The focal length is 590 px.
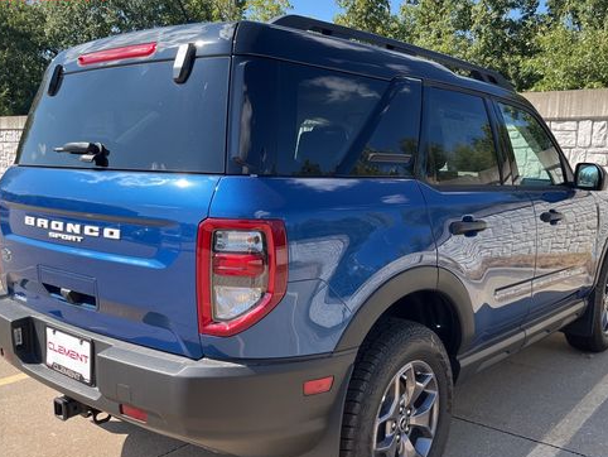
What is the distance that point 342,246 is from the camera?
2.14 m

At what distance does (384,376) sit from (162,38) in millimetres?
1599

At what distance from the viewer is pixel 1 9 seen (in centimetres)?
3408

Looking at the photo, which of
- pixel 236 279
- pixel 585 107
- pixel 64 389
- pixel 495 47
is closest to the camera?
pixel 236 279

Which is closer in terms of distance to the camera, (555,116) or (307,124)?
(307,124)

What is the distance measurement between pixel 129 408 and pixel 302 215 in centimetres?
93

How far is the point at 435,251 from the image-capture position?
8.47 feet

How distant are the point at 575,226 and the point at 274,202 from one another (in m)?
2.78

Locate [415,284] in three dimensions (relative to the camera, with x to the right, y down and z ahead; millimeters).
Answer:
(463, 233, 2450)

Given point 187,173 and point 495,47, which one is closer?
point 187,173

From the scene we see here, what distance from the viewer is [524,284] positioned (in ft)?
11.1

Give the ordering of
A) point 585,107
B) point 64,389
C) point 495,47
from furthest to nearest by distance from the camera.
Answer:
1. point 495,47
2. point 585,107
3. point 64,389

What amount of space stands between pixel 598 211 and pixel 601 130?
374 centimetres

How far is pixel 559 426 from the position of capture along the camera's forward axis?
11.2ft

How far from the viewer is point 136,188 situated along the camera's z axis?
216cm

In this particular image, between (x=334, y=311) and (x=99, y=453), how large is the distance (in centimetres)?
172

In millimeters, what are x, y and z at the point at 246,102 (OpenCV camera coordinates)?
(-198, -432, 2070)

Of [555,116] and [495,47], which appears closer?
[555,116]

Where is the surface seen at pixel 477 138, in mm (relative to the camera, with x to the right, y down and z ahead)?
(935, -484, 3212)

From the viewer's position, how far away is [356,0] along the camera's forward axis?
26.6 m

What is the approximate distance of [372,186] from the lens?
237cm

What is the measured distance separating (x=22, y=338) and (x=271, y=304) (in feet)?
4.35

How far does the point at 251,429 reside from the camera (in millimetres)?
1993
